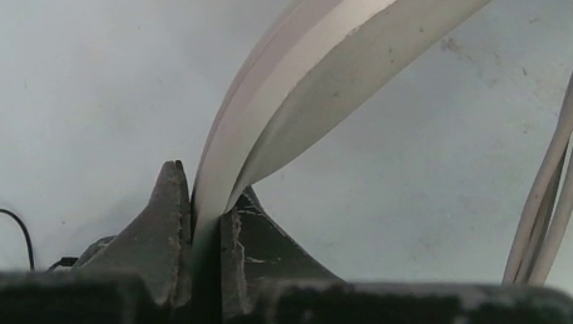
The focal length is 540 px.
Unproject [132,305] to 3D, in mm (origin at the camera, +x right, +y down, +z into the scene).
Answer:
(-11, 10, 37)

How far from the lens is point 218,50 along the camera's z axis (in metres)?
0.469

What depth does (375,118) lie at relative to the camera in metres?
0.411

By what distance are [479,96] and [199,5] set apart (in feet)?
0.834

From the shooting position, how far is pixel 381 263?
1.279 feet

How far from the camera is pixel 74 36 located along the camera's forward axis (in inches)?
21.03

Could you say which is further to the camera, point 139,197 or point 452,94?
point 139,197

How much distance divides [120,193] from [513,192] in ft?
1.026

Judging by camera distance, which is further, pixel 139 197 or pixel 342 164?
pixel 139 197

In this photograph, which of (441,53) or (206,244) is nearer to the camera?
(206,244)

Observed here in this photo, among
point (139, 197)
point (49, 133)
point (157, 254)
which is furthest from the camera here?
point (49, 133)

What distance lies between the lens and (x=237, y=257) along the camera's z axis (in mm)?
85

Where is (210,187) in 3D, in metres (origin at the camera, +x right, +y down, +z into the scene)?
(-0.015, 0.005, 0.105)

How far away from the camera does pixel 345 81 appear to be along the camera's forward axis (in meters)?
0.120

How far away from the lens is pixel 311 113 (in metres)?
0.121

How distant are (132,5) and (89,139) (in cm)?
14.1

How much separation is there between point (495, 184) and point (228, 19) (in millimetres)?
254

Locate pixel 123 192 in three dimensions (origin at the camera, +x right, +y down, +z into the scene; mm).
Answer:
(-147, 27, 476)

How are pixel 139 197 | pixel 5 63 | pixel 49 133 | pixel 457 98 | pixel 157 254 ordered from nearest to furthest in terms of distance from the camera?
pixel 157 254
pixel 457 98
pixel 139 197
pixel 49 133
pixel 5 63

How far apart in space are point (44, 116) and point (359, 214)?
336 mm

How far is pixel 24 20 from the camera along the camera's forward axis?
0.567 meters

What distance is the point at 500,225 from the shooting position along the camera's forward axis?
0.370 m

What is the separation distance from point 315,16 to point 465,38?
330 mm
